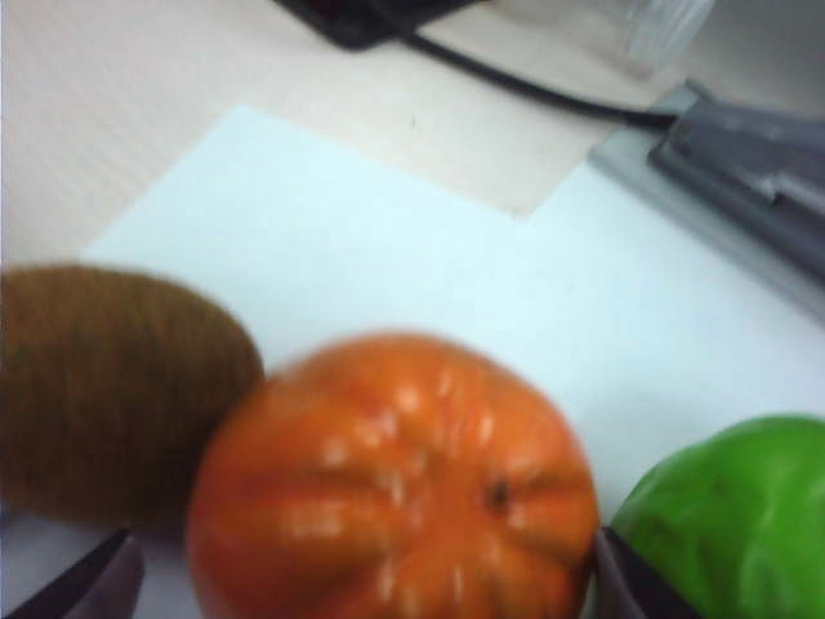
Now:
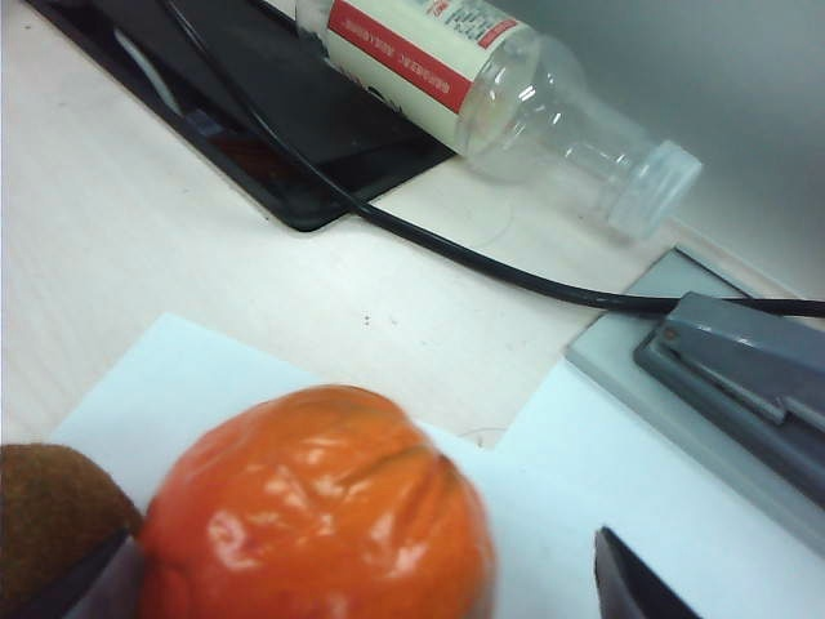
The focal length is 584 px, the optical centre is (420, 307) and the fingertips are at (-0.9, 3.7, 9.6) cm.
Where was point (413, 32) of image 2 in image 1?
out of view
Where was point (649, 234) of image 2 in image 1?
[661, 65]
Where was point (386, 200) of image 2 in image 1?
[424, 30]
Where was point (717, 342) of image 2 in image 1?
[723, 132]
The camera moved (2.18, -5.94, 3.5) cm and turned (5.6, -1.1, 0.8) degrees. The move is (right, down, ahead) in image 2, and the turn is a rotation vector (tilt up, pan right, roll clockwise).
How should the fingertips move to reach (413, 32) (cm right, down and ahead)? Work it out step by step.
Same point in image 1: out of view, so can't triangulate
Estimated depth: about 26.0 cm
Right of the camera = (x - centre x) * depth / focal length = (413 - 420) * 26.0 / 584 = -0.3 cm
Down from the camera = (y - centre y) * depth / focal length = (32 - 307) * 26.0 / 584 = -12.2 cm
From the fingertips = (right, down, depth) - fingertips = (-0.3, -12.2, 26.0) - (-0.9, 3.7, 9.6) = (0.6, -15.9, 16.4) cm
Between the fingers? no
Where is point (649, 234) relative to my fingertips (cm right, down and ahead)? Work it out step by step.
Same point in image 1: (661, 65)
Lens distortion: small
Without the rotation = (661, 65) rotated by (-5.6, 1.1, -0.8) degrees = (663, 125)
Parallax in y = 125 - 234 = -109 px
Pixels from centre = 125 - 307 = -182 px
Depth = (focal length * move down - pixels from centre * move ahead) / parallax = (584 * (-5.94) - (-182) * 3.5) / (-109) = (-3468.96 - (-637)) / (-109) = -2831.96 / (-109) = 26.0 cm
Right of the camera = (x - centre x) * depth / focal length = (649 - 420) * 26.0 / 584 = 10.2 cm
Down from the camera = (y - centre y) * depth / focal length = (234 - 307) * 26.0 / 584 = -3.2 cm
From the fingertips = (right, down, depth) - fingertips = (10.2, -3.2, 26.0) - (-0.9, 3.7, 9.6) = (11.1, -6.9, 16.4) cm
Between the fingers? no
